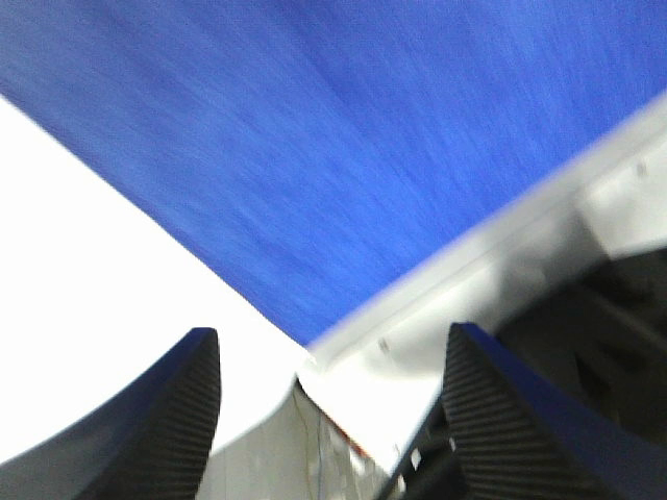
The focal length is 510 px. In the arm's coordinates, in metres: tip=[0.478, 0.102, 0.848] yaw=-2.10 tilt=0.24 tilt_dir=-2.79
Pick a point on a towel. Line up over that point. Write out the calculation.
Towel: pixel (313, 146)
Where the gripper would land: (278, 170)
Gap right in the picture ≈ 0.014 m
Gap up in the picture ≈ 0.009 m
Picture right, in the arm's axes = (cos(yaw), sin(yaw)) = (cos(-2.10), sin(-2.10)) = (-0.505, -0.863)
Picture up, in the arm's axes = (-sin(yaw), cos(yaw)) = (0.863, -0.505)
Move = gap right × picture right + gap up × picture up = 0.014 × (-0.505, -0.863) + 0.009 × (0.863, -0.505) = (0.001, -0.017) m
Target = tip + move = (0.478, 0.102) + (0.001, -0.017) = (0.479, 0.085) m
Distance to move = √(0.001² + (-0.017)²) = 0.017 m
Lined up before moving (within 0.02 m)? 0.017 < 0.02, so yes
